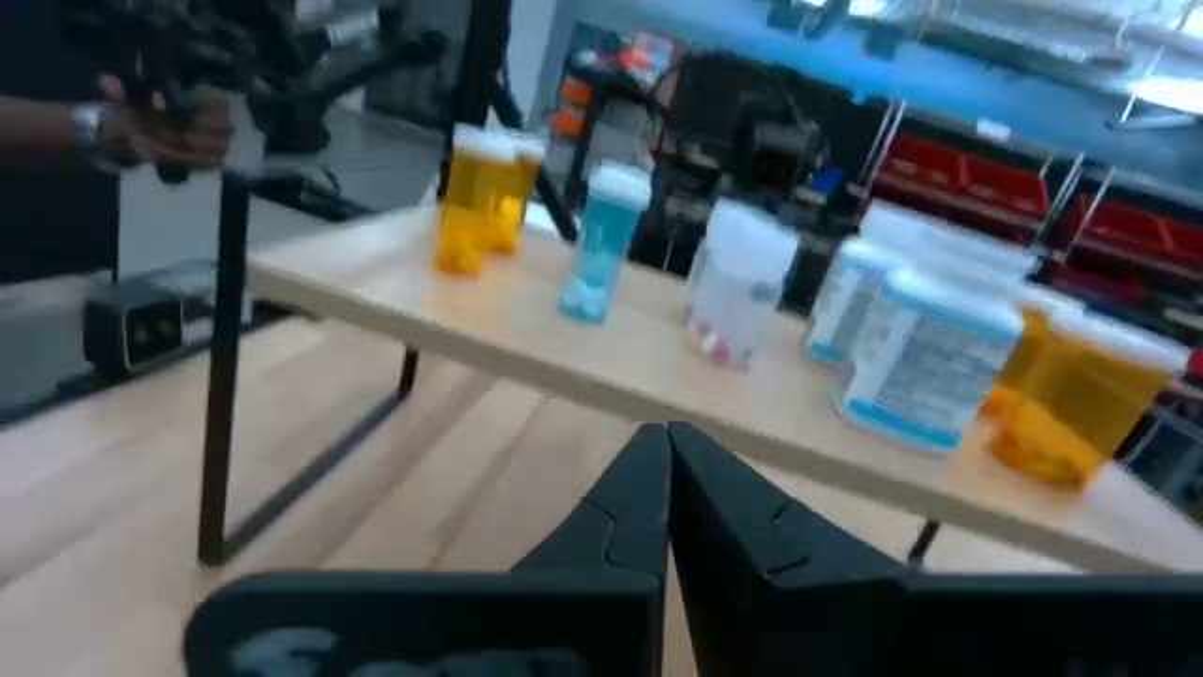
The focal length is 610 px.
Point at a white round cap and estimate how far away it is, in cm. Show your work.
Position in the image: (621, 181)
Endpoints: (590, 175), (651, 192)
Size in pixels = sqrt((651 - 590)**2 + (192 - 175)**2) = 63 px
Physical size ~ 2.7 cm
Distance from the camera = focal length * physical size / size in pixels = 610 * 2.7 / 63 = 26.1 cm
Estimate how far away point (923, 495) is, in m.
0.211
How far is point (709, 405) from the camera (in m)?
0.222
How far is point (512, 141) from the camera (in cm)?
26.9
